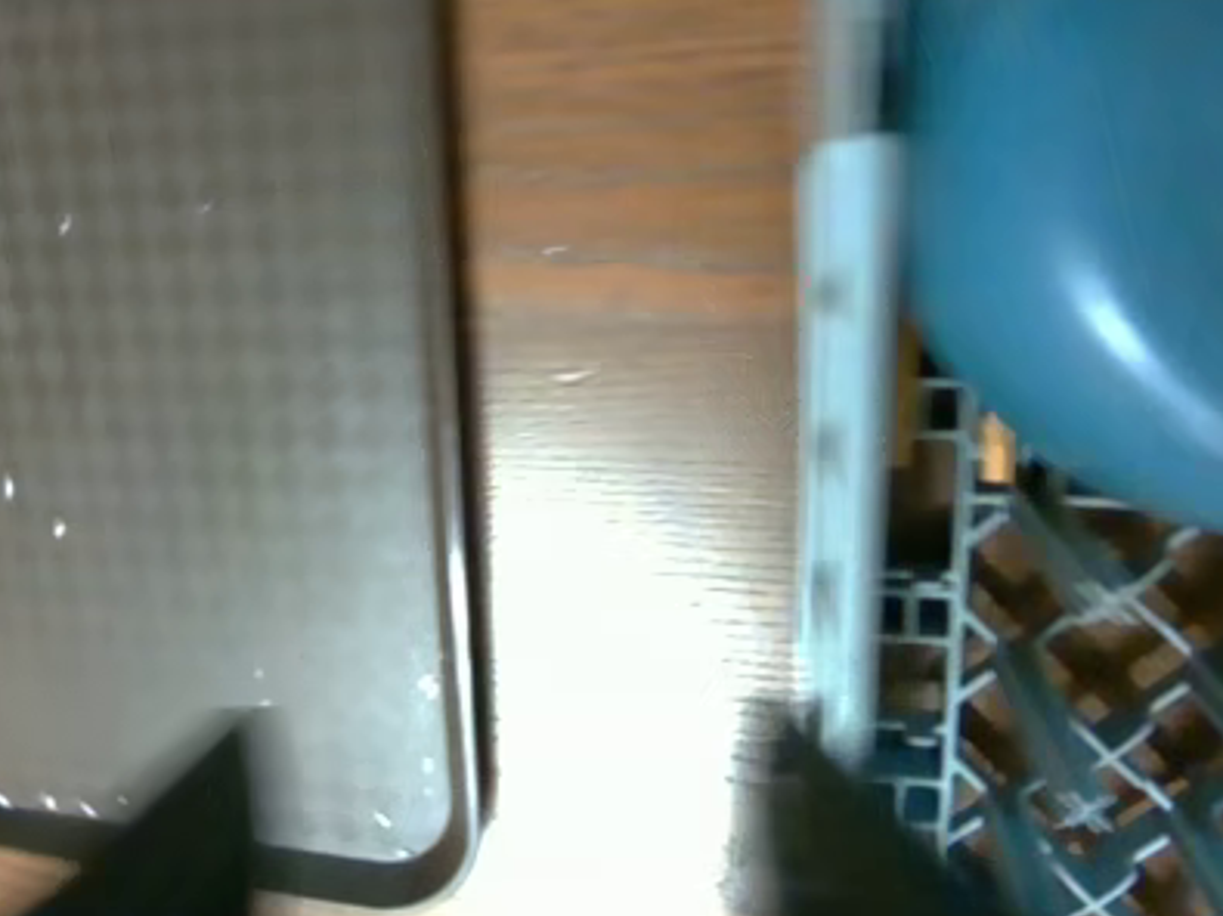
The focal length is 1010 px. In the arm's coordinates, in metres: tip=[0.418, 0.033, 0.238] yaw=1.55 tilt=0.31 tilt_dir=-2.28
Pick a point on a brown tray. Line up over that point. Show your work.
Brown tray: pixel (72, 78)
Spot straight below the gripper: (678, 357)
Offset right in the image: about -0.217 m
Offset up in the image: about 0.091 m
Image right, in the arm's axes = (cos(yaw), sin(yaw)) = (cos(1.55), sin(1.55)) = (0.021, 1.000)
Image up, in the arm's axes = (-sin(yaw), cos(yaw)) = (-1.000, 0.021)
Move = offset right * image right + offset up * image up = -0.217 * (0.021, 1.000) + 0.091 * (-1.000, 0.021) = (-0.096, -0.215) m
New position = tip + move = (0.418, 0.033) + (-0.096, -0.215) = (0.322, -0.182) m
Length of the move = sqrt((-0.096)^2 + (-0.215)^2) = 0.235 m
Lined up to begin with (within 0.02 m)? 0.235 >= 0.02, so no
